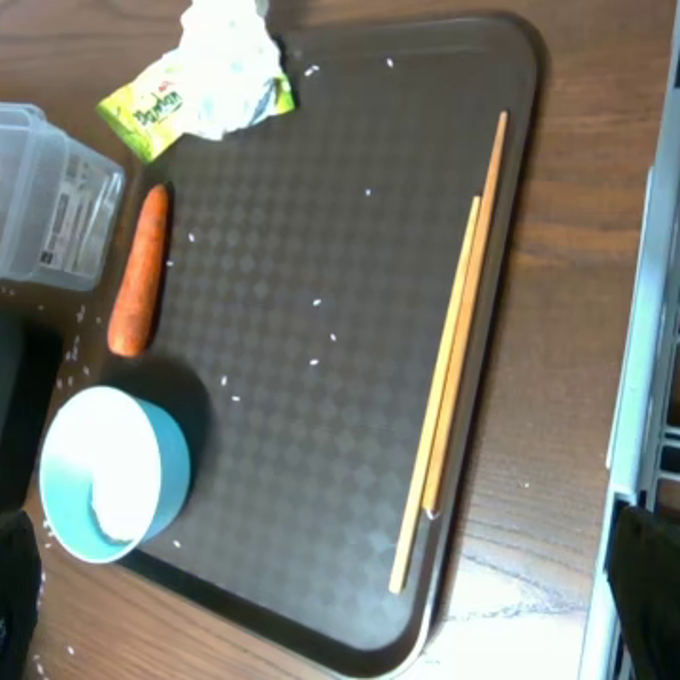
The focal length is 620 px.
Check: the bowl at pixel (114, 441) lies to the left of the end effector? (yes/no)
yes
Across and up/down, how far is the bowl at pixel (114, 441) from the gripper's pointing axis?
left: 16.3 cm and down: 19.1 cm
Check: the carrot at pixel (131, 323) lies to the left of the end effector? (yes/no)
yes
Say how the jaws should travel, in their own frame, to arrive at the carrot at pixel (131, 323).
left: 15.0 cm, down: 11.1 cm and forward: 34.9 cm
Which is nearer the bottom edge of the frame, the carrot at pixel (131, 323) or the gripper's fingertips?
the gripper's fingertips
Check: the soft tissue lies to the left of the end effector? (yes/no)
yes
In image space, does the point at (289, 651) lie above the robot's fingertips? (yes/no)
no
